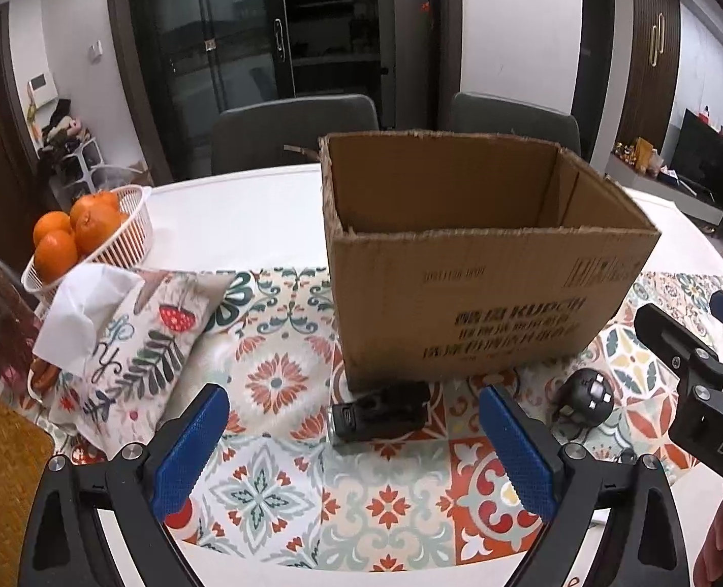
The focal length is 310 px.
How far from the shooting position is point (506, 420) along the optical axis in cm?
8.6

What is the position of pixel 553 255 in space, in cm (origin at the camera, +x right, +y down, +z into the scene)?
(10.1, -2.0, 14.2)

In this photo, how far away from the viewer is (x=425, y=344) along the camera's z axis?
189mm

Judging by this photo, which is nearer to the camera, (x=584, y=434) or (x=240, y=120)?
(x=584, y=434)

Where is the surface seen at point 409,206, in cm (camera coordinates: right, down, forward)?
(4.4, -7.9, 27.5)

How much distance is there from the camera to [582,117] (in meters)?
2.085

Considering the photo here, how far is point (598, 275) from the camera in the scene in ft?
0.518

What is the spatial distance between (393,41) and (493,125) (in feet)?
2.994

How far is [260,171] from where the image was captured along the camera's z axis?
0.539 metres

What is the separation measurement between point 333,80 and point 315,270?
2.485 metres

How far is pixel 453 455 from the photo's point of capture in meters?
0.198

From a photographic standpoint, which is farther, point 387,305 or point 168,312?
point 168,312

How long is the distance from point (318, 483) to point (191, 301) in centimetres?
19.3

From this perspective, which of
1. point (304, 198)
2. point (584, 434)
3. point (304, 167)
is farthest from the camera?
point (304, 167)

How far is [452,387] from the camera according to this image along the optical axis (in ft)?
0.775

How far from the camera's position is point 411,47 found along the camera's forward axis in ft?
3.591

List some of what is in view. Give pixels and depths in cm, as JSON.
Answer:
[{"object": "black rectangular gadget", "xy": [382, 411], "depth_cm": 19.0}, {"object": "open cardboard box", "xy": [464, 279], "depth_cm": 14.9}, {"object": "patterned tile-print cloth", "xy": [276, 386], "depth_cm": 24.3}, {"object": "printed fabric tissue pouch", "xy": [149, 355], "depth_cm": 20.8}]

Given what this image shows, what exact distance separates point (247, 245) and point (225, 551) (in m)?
0.338
